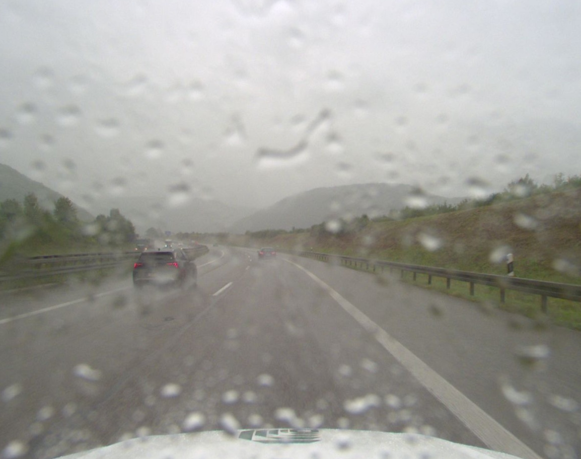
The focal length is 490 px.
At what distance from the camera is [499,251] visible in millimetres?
23772

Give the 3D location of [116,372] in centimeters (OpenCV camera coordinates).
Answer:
(-217, 176, 593)

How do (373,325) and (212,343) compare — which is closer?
(212,343)

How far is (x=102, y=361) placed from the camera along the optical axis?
21.3ft

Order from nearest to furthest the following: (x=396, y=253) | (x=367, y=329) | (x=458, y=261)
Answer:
(x=367, y=329) < (x=458, y=261) < (x=396, y=253)

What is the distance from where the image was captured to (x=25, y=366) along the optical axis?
6.30 meters

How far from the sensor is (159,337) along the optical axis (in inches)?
323

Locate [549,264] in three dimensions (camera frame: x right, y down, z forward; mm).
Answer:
(9721, 1315, 18821)

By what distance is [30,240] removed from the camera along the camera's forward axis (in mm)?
67621

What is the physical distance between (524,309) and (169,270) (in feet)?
34.3

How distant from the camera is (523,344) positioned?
7.37 metres

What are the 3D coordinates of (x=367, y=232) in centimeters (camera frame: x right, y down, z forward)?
(1036, 44, 6790)

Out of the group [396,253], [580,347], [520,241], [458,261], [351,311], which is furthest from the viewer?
[396,253]

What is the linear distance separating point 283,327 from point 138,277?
833 cm

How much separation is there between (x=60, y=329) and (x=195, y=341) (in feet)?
10.2

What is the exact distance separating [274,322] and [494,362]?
475cm

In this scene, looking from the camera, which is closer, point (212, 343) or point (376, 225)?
point (212, 343)

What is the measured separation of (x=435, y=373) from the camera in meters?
5.87

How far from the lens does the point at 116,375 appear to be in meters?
5.82

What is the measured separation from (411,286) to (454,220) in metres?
23.4

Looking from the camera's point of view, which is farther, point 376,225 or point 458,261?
point 376,225

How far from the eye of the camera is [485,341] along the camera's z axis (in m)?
7.85

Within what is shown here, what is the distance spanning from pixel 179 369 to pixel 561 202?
26.3 meters
